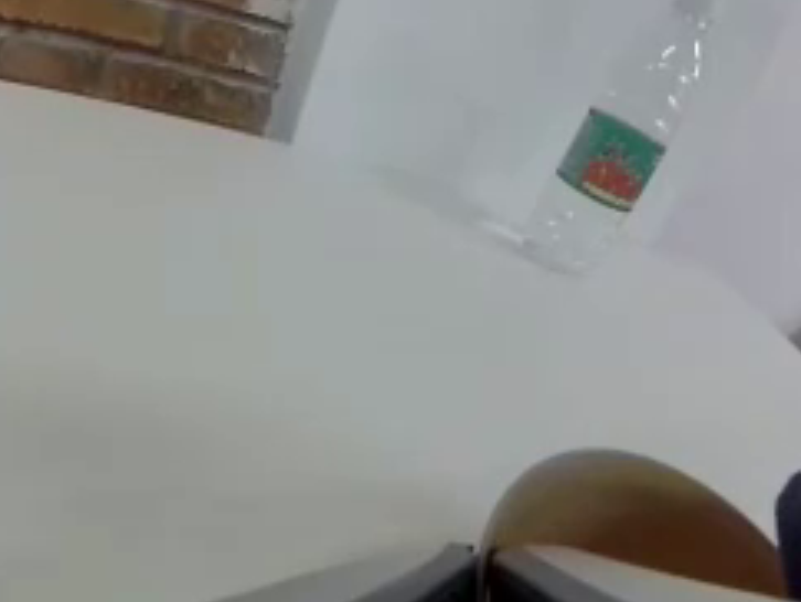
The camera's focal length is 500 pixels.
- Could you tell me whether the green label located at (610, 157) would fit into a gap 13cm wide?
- yes
